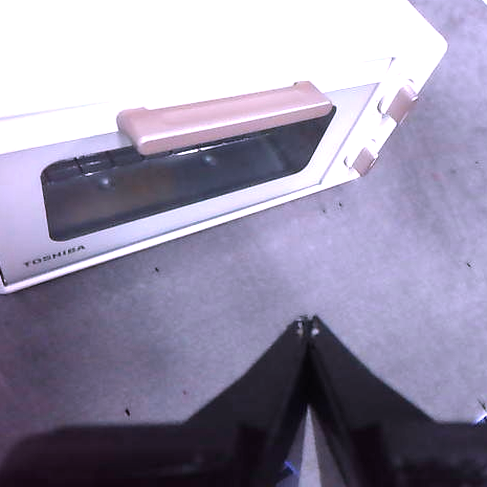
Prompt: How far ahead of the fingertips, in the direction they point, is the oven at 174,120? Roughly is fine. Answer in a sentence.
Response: To be level with the oven at 174,120, the gripper must still advance 6 inches.

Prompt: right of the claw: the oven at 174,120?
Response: No.

